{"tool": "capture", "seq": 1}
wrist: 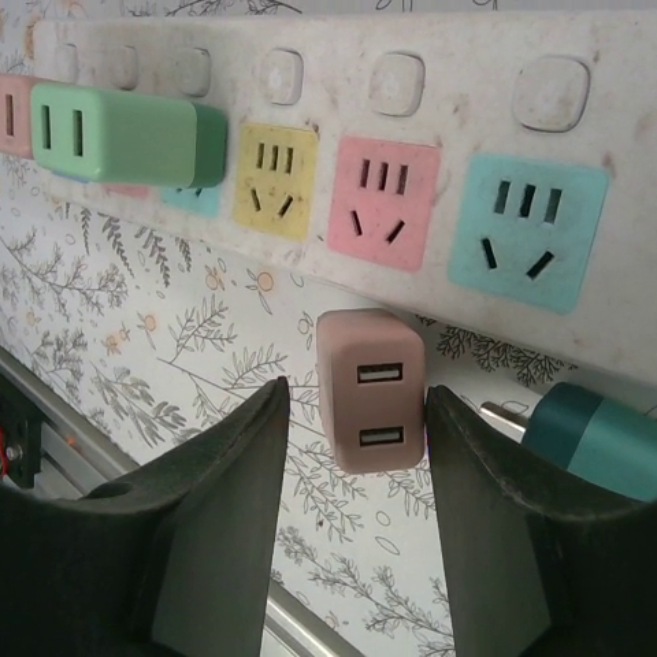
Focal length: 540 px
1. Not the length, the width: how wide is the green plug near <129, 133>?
That'd be about 25 mm.
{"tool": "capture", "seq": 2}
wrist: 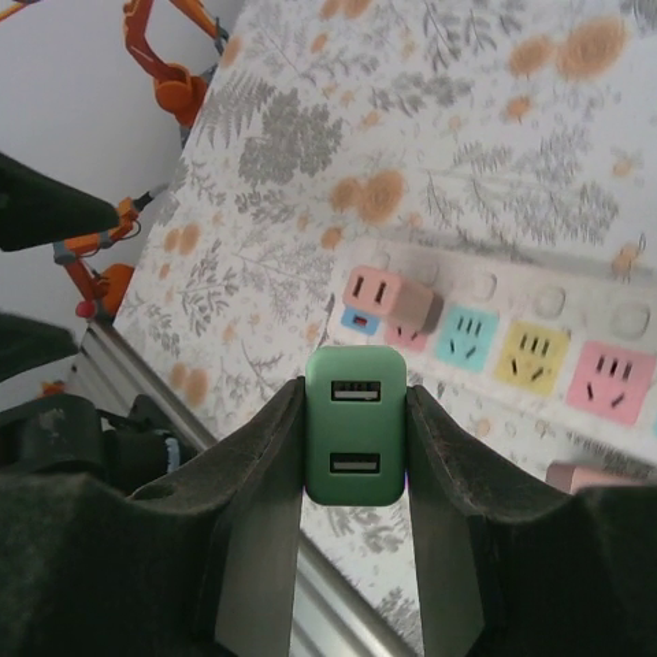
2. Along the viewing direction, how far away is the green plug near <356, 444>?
131 mm or so.
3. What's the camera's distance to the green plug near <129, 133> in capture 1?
Depth: 152 mm.
